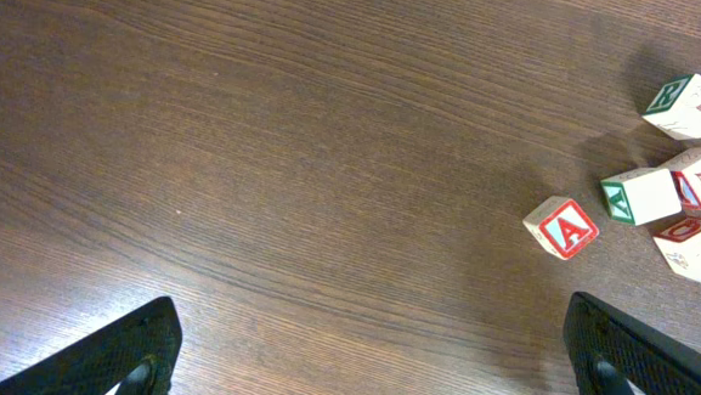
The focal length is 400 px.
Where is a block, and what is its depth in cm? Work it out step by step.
Location: (559, 224)
Opposite edges: (542, 204), (580, 250)
Size in the image = √((580 − 542)² + (250 − 204)²) = 60 px
True size ≈ 3.7 cm
Depth = focal length × true size / size in the image = 400 × 3.7 / 60 = 24.7 cm
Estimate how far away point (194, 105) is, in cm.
29.7
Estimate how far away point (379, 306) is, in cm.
29.2
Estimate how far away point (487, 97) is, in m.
0.286
